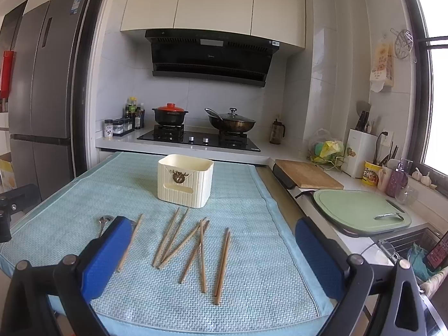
<question>Would the red-lidded pot go between two walls 0.4 ft apart? Answer in JSON.</question>
<answer>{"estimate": false}</answer>
<question>Who's closer to the camera, the cream utensil holder or the red-lidded pot? Answer in JSON.</question>
<answer>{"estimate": "cream utensil holder"}</answer>
<question>Could you tell me how far apart the red-lidded pot at (170, 115) and the stove at (161, 134) really are (feet)? Answer in JSON.</question>
<answer>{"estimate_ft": 0.5}</answer>
<question>What depth does the camera see the stove at (161, 134) at (feet)? Answer in JSON.</question>
<answer>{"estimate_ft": 4.2}</answer>
